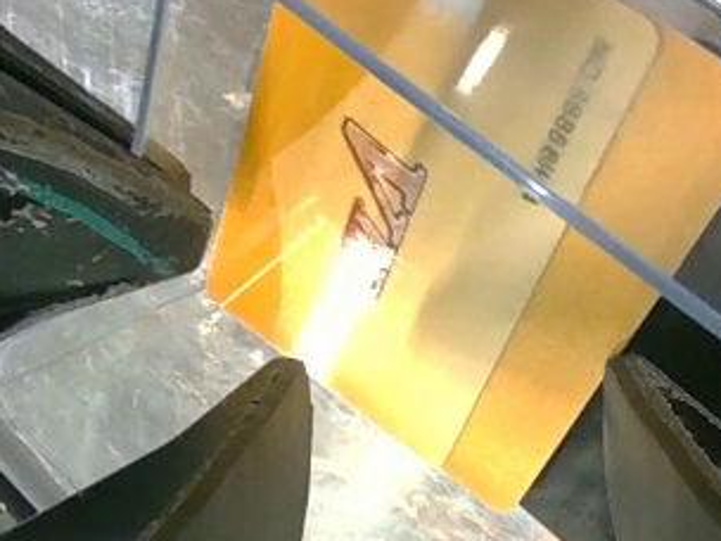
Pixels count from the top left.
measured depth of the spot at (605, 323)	142mm
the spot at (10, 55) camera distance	130mm
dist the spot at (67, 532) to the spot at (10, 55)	67mm
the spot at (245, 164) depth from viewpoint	171mm
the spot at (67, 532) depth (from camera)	86mm
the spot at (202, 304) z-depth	231mm
